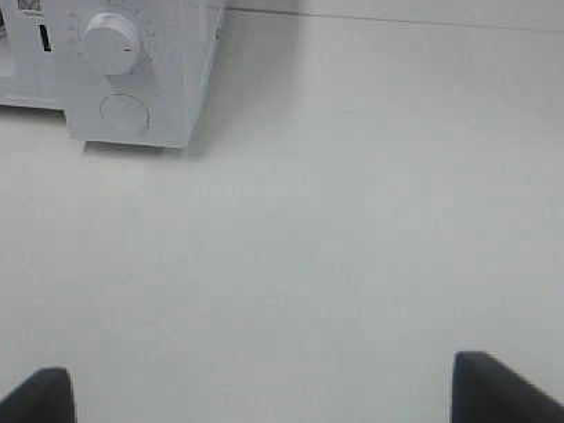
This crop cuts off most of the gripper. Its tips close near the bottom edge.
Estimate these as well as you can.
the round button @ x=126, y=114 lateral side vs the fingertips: Left
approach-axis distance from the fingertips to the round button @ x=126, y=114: 0.40m
